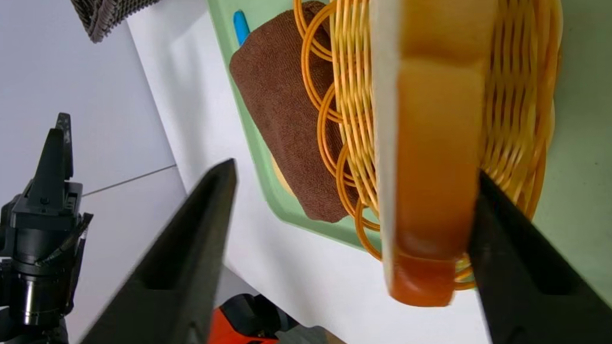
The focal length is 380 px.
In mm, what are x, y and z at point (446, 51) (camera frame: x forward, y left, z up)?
(80, -29, 25)

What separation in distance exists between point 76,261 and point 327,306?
0.280 metres

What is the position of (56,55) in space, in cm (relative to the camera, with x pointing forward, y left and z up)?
(66.4, 43.0, 20.1)

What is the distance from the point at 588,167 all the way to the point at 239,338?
54.3 centimetres

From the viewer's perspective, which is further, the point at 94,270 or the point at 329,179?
the point at 94,270

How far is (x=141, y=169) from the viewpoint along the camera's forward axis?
2.464 ft

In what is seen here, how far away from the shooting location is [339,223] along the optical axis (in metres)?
0.323

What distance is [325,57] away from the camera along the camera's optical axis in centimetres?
19.9

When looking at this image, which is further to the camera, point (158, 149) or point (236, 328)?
point (158, 149)

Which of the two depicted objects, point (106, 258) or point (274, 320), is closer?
point (274, 320)

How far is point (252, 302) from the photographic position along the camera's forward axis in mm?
622

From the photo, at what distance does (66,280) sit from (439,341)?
386 millimetres

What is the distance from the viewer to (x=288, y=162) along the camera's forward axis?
0.241 m

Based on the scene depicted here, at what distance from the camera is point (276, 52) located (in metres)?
0.219

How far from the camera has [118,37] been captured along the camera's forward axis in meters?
0.716

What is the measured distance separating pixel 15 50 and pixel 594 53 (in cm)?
77.7

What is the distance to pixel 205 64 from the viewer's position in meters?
0.461

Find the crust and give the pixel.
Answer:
[434,152]
